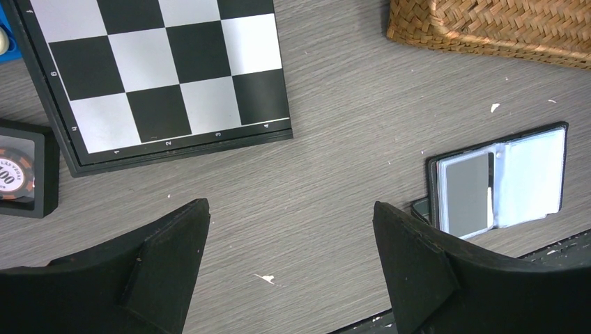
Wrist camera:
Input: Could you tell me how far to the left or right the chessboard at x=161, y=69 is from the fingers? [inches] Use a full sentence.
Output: I need to move sideways to line up with the chessboard at x=161, y=69, and the move is 3.4 inches to the left.
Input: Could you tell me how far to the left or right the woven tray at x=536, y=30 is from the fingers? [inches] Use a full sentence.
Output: I need to move sideways to line up with the woven tray at x=536, y=30, and the move is 8.8 inches to the right.
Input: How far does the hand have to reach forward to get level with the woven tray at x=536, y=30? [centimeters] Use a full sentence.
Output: The woven tray at x=536, y=30 lies ahead of the gripper tips, along the gripper axis, by 18.9 centimeters.
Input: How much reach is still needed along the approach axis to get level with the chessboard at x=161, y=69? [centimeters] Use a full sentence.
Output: The approach depth from the fingertips to the chessboard at x=161, y=69 is about 9.7 centimeters.
